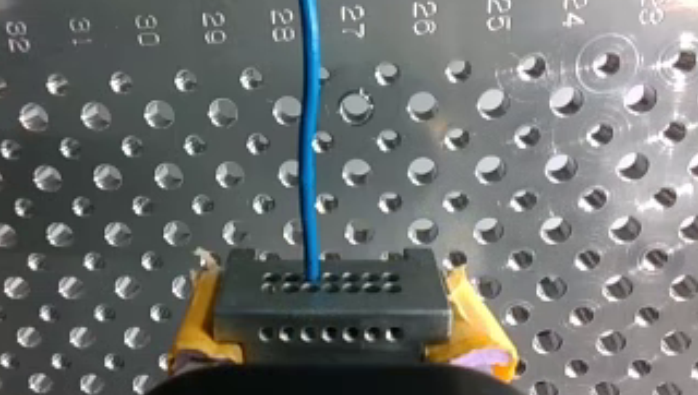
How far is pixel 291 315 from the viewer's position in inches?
4.37

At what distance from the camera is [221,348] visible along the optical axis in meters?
0.112

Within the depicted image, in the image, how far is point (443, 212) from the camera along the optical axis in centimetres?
20.6

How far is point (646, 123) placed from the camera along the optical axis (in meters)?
0.192

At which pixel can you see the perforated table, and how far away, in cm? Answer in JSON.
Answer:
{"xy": [51, 193], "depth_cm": 21.1}

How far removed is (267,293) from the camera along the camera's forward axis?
0.378 feet

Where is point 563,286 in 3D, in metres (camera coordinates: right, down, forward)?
(0.068, 0.029, 0.213)

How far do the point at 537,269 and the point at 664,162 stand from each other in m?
0.048

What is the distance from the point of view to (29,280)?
0.224 m

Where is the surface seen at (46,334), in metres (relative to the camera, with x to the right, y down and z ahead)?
(-0.108, 0.049, 0.232)

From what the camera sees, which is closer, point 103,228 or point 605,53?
point 605,53

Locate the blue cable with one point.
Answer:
(308, 86)

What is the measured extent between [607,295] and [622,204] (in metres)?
0.032

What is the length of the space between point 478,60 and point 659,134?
0.185 feet

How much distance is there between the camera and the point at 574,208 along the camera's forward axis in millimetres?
203

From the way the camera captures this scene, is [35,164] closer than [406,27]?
No

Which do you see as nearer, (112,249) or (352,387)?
(352,387)

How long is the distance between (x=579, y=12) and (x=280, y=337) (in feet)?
0.413

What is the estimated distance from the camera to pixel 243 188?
0.678 feet
